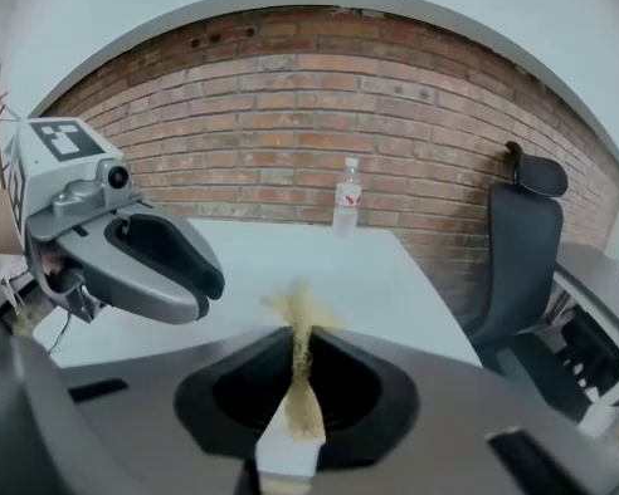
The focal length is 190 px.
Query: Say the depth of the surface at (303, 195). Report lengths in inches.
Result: 23.7 inches
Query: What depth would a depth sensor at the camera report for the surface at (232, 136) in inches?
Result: 20.2 inches
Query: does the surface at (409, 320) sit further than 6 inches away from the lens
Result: Yes
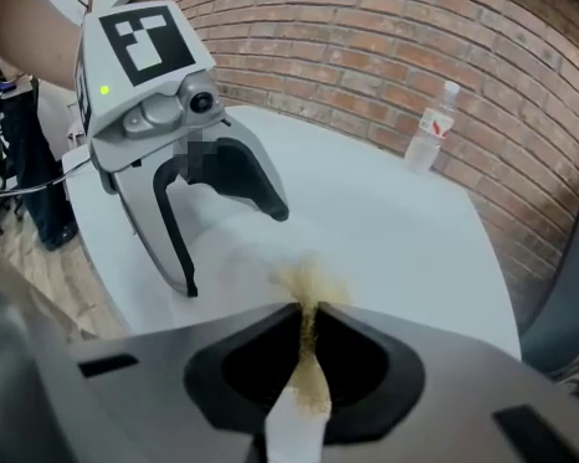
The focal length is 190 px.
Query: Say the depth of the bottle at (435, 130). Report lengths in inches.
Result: 11.8 inches
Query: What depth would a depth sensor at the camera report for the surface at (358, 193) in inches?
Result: 11.7 inches
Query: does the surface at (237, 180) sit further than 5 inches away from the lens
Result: Yes
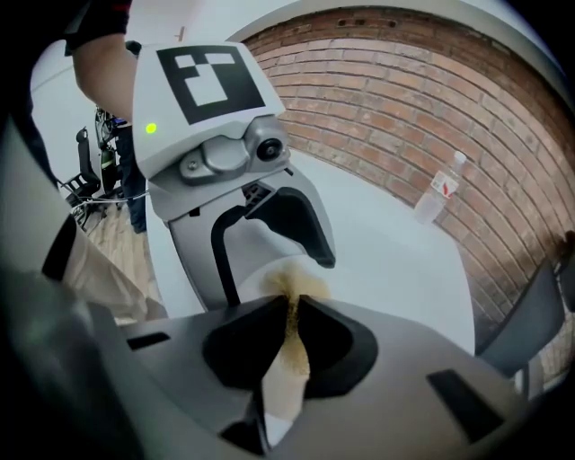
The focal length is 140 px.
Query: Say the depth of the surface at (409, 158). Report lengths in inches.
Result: 12.9 inches
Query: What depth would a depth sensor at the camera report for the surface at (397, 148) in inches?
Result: 13.4 inches
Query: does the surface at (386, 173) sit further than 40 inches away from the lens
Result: No
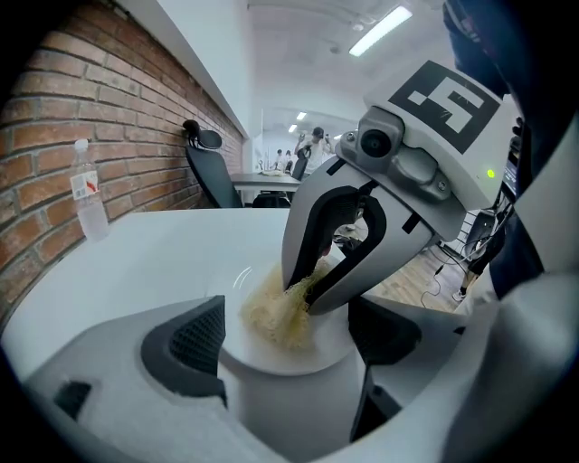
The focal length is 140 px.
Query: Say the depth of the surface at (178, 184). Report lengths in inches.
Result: 23.5 inches
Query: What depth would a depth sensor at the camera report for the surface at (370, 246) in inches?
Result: 3.9 inches
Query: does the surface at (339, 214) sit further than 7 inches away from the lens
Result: No
